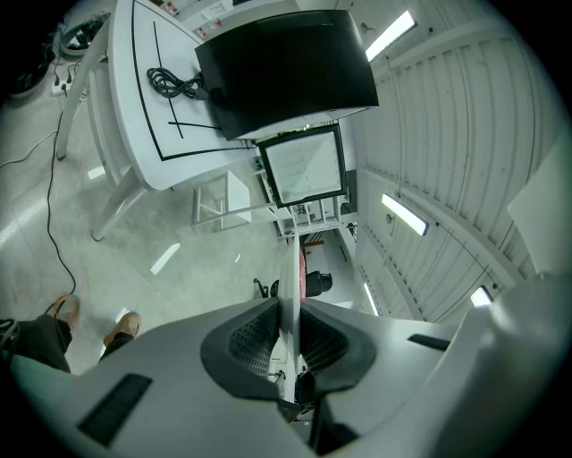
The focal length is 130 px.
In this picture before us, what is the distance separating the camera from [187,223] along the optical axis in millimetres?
1042

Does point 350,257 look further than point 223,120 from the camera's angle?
Yes

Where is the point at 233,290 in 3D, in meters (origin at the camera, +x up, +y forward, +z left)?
(-0.707, 1.502, 0.614)

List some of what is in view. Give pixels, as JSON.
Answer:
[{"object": "plate", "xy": [290, 269]}]

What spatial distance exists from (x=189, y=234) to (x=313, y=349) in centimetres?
130.2

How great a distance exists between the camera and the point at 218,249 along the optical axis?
140.5 centimetres

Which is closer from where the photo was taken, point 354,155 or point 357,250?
point 354,155

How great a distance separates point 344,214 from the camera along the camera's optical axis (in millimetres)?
4187

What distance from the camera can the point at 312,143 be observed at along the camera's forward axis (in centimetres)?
66.4

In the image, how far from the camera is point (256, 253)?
7.617ft

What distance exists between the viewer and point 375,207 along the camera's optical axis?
3287 millimetres

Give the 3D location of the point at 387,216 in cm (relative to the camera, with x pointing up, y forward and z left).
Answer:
(29.9, 222.4, -196.4)

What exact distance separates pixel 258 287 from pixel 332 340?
7.526ft

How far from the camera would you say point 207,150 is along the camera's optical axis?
305 millimetres

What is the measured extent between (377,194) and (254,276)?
11.369ft

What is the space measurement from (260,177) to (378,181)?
116.70 inches

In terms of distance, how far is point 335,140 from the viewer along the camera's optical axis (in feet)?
2.115

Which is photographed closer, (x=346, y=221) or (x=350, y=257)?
(x=346, y=221)
